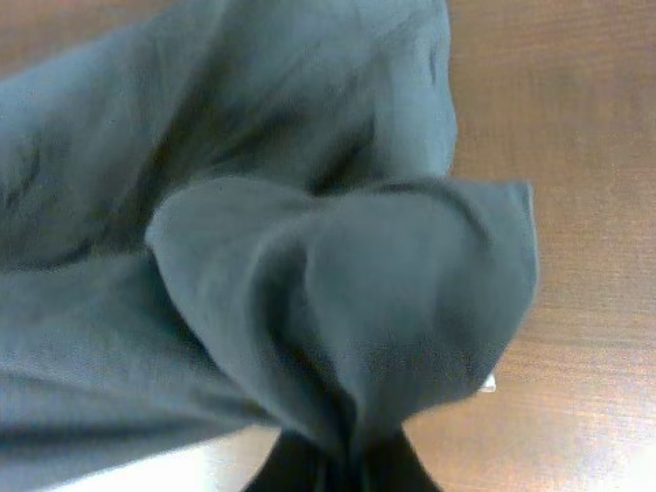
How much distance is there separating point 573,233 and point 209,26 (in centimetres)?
26.7

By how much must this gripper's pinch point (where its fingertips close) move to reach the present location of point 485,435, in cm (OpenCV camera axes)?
(8.5, 7.0, 14.8)

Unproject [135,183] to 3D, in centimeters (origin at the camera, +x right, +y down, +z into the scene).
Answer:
(-13.2, -4.3, 30.8)

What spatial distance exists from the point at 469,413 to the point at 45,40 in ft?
1.512

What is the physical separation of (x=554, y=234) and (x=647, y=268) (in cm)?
4.8

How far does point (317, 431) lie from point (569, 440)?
216 mm

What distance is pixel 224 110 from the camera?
0.294m

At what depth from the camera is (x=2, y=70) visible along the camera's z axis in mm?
416

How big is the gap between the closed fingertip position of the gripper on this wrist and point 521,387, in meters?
0.183

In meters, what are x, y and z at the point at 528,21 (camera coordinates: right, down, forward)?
(0.121, -0.136, 0.261)

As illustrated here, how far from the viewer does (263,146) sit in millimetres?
283

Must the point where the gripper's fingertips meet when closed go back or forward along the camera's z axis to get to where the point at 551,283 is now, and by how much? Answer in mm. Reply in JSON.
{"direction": "forward", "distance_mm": 145}

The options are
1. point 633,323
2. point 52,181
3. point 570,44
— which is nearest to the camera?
point 633,323

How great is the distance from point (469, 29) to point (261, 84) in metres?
0.135

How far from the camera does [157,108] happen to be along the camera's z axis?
0.306 metres

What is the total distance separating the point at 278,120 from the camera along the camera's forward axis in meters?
0.281

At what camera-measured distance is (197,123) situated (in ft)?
0.980

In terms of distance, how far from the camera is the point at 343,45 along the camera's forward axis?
269 mm

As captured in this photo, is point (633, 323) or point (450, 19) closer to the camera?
point (633, 323)

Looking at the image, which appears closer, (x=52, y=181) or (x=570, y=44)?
(x=570, y=44)

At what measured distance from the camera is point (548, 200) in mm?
246

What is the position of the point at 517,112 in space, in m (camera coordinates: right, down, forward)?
(0.112, -0.079, 0.257)

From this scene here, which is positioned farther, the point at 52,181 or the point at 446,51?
the point at 52,181

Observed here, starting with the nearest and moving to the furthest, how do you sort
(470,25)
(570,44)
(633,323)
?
(633,323) → (570,44) → (470,25)

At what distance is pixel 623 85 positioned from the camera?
0.240 m

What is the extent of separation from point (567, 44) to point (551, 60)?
1.3cm

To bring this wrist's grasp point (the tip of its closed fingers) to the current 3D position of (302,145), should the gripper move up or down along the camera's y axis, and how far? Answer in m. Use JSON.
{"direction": "up", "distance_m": 0.096}
